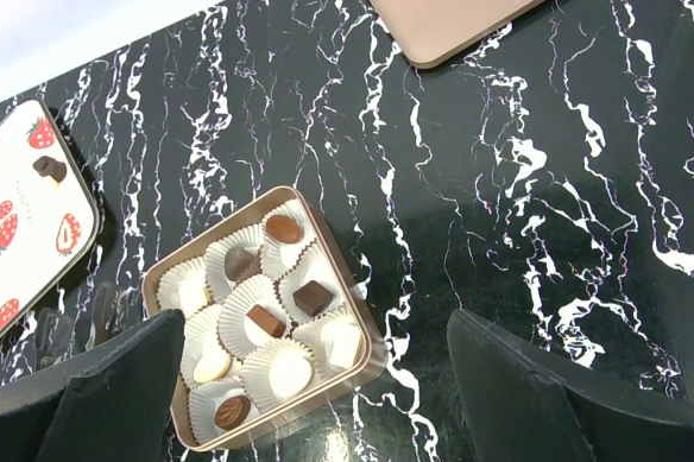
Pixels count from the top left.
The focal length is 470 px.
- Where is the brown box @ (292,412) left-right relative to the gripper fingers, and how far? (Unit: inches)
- 0.8 inches to the left.
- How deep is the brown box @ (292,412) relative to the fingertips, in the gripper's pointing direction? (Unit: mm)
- 69 millimetres.
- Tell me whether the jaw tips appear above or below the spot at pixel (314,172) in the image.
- Below.
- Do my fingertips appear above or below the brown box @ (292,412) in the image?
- Above.
